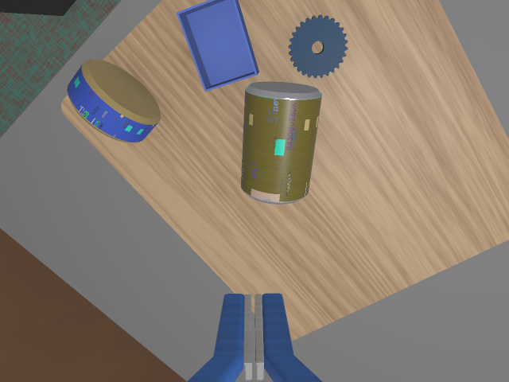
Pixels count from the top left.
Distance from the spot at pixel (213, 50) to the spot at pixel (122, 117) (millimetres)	118
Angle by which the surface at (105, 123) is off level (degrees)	17
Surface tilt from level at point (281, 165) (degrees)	6
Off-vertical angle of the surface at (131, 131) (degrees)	40
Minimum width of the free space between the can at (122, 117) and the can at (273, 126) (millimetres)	87
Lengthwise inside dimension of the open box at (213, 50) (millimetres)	71
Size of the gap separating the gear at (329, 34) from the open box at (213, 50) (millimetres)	34
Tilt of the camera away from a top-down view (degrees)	26
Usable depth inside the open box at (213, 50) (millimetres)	26
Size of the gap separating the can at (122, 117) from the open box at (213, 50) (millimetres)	53
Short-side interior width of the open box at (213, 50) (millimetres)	52
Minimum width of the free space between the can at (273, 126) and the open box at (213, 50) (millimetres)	6
